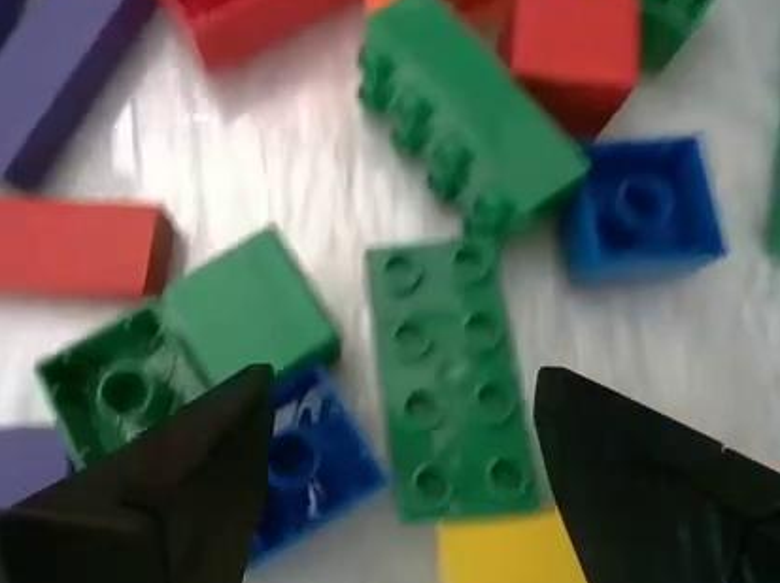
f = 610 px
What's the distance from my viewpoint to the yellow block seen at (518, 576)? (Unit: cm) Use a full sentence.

From the viewpoint of this photo, the yellow block seen at (518, 576) is 13.3 cm away.

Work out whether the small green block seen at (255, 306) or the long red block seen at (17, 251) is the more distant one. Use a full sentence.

Between the small green block seen at (255, 306) and the long red block seen at (17, 251), the more distant from the lens is the long red block.

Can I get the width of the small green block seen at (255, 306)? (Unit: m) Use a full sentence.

The true width of the small green block seen at (255, 306) is 0.030 m.

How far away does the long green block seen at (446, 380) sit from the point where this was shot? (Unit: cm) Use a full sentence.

Measured from the camera, the long green block seen at (446, 380) is 14.3 cm away.

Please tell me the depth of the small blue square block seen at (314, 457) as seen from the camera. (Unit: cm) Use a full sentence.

The small blue square block seen at (314, 457) lies at roughly 13.4 cm from the camera.

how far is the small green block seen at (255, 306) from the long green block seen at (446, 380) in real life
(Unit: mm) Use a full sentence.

The distance from the long green block seen at (446, 380) to the small green block seen at (255, 306) is 47 mm.

